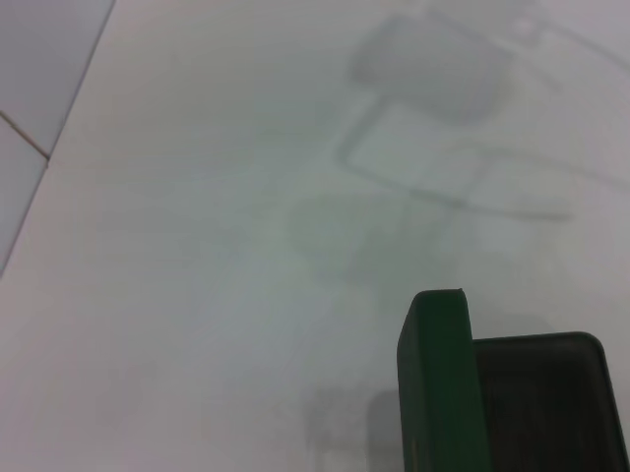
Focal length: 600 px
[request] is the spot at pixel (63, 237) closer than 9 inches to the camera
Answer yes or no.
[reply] no
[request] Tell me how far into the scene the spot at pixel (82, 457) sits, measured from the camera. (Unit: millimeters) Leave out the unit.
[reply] 337
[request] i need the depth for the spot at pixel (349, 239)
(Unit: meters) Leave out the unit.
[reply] 0.357
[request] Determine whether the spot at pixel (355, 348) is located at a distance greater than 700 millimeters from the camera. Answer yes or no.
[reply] no
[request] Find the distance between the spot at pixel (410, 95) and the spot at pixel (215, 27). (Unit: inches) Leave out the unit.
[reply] 7.2
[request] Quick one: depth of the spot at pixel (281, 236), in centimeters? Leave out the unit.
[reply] 37.1
